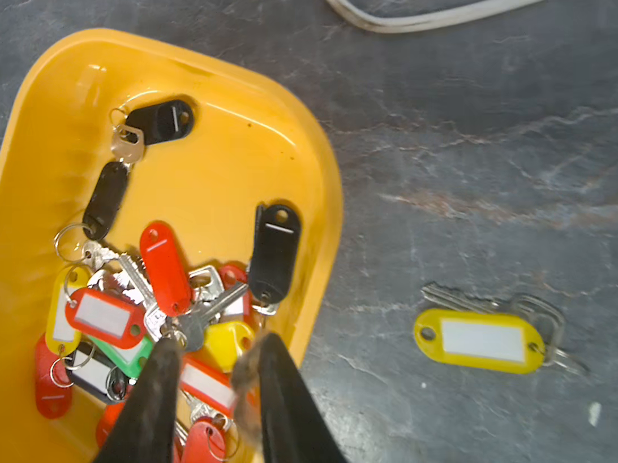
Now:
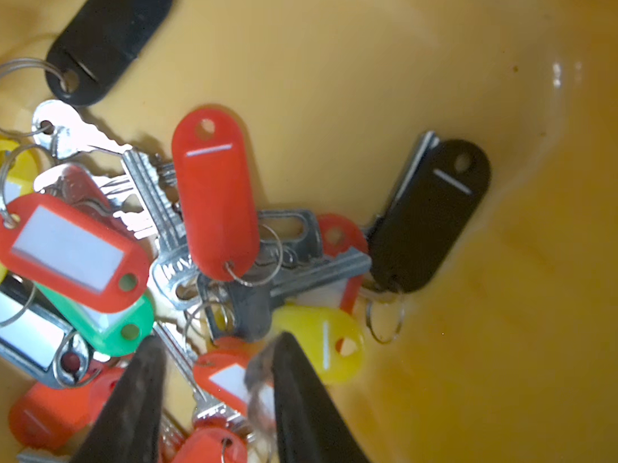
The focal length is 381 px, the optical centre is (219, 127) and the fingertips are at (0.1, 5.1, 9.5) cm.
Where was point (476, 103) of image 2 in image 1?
[278, 182]
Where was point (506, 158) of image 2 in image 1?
[305, 206]
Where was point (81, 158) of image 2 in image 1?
[105, 266]
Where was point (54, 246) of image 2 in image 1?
[96, 315]
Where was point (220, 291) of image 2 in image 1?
[176, 323]
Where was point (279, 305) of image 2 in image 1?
[206, 324]
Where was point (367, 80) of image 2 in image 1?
[222, 187]
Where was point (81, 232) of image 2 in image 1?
[107, 305]
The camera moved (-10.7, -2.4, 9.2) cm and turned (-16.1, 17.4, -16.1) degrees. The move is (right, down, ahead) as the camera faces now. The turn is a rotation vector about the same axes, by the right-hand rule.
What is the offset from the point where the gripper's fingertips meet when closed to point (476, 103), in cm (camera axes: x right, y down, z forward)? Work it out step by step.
Same point in image 1: (278, 182)
Lens distortion: small
Without the rotation = (278, 182) rotated by (16.1, -17.4, 16.1) degrees = (160, 73)
Disparity in x = 160 - 476 = -316 px
Pixels from centre = 160 - 219 = -59 px
Depth = (focal length × move right - pixels from centre × move ahead) / disparity = (381 × (-10.7) - (-59) × 9.2) / (-316) = (-4076.7 - (-542.8)) / (-316) = -3533.9 / (-316) = 11.2 cm
Right of the camera = (x - centre x) × depth / focal length = (476 - 219) × 11.2 / 381 = 7.6 cm
Down from the camera = (y - centre y) × depth / focal length = (103 - 127) × 11.2 / 381 = -0.7 cm
Offset = (right, down, depth) - fingertips = (7.6, -0.7, 11.2) - (0.1, 5.1, 9.5) = (7.5, -5.8, 1.7) cm
Would the fingertips close on that exact spot? no
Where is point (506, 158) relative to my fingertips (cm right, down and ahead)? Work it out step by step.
Same point in image 1: (305, 206)
Lens distortion: small
Without the rotation = (305, 206) rotated by (16.1, -17.4, 16.1) degrees = (179, 102)
Disparity in x = 179 - 506 = -327 px
Pixels from centre = 179 - 219 = -40 px
Depth = (focal length × move right - pixels from centre × move ahead) / disparity = (381 × (-10.7) - (-40) × 9.2) / (-327) = (-4076.7 - (-368)) / (-327) = -3708.7 / (-327) = 11.3 cm
Right of the camera = (x - centre x) × depth / focal length = (506 - 219) × 11.3 / 381 = 8.5 cm
Down from the camera = (y - centre y) × depth / focal length = (158 - 127) × 11.3 / 381 = 0.9 cm
Offset = (right, down, depth) - fingertips = (8.5, 0.9, 11.3) - (0.1, 5.1, 9.5) = (8.4, -4.2, 1.8) cm
Would the fingertips close on that exact spot? no
